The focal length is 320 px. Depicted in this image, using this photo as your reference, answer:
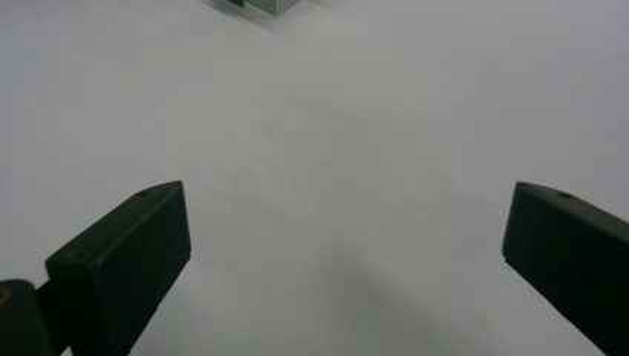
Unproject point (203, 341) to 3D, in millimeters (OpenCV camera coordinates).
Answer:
(-46, 69, 135)

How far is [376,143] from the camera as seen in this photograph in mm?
184

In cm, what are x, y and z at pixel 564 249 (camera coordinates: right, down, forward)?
(6.0, 1.7, 7.6)

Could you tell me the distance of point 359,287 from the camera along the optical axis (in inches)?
5.77

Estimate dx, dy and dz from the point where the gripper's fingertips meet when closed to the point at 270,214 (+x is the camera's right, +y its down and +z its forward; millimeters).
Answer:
(-31, 12, 50)

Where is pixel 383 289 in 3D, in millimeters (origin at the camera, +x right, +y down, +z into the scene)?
(32, 51, 146)

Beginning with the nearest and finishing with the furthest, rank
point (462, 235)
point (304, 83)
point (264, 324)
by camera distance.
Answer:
1. point (264, 324)
2. point (462, 235)
3. point (304, 83)

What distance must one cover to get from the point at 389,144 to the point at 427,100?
0.043 m

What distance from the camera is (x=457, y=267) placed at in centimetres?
15.2

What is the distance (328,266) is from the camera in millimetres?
151

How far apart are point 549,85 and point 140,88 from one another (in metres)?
0.262

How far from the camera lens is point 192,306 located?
0.464 ft

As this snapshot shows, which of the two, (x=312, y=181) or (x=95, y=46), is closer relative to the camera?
(x=312, y=181)

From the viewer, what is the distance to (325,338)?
13.6 cm

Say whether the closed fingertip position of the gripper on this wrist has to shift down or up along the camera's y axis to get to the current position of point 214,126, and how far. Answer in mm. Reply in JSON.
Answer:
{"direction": "up", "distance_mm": 36}

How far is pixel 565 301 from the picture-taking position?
0.076 meters

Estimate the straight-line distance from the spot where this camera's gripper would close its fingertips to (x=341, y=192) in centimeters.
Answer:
5.7

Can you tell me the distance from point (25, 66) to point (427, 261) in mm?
270

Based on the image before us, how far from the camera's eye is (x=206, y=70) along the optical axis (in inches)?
8.20

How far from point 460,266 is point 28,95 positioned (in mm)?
264

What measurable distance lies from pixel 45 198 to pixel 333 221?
0.148 meters

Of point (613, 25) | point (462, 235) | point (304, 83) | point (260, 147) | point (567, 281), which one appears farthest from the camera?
point (613, 25)

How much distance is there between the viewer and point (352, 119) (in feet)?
0.628

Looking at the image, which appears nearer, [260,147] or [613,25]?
[260,147]

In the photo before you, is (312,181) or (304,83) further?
(304,83)

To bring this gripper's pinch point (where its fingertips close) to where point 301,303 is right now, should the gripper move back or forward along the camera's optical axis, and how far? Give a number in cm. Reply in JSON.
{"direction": "forward", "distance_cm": 3.1}

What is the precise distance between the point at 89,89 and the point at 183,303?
14.8cm
